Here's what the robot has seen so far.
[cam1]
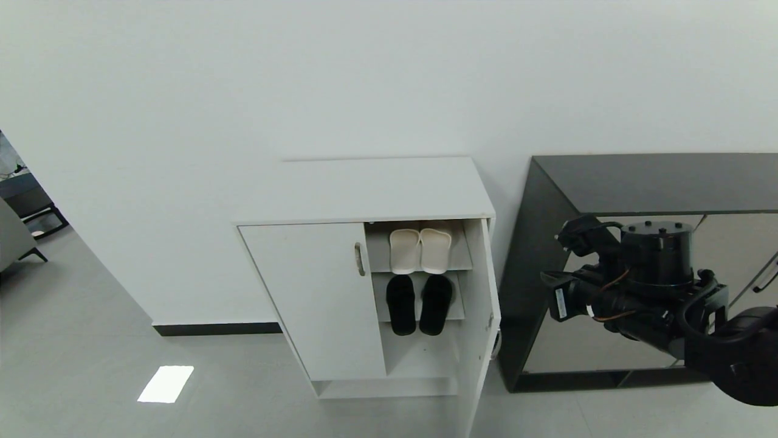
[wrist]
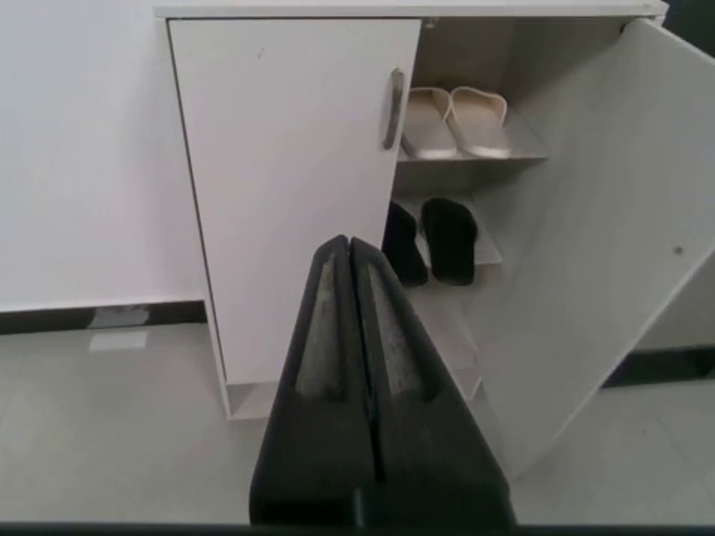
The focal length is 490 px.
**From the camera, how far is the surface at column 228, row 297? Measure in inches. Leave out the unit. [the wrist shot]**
31.7

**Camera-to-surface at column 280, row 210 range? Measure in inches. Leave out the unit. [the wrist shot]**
27.2

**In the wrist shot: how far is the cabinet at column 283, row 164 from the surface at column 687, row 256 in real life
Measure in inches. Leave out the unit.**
19.5

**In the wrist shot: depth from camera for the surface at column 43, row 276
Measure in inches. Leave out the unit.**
37.6

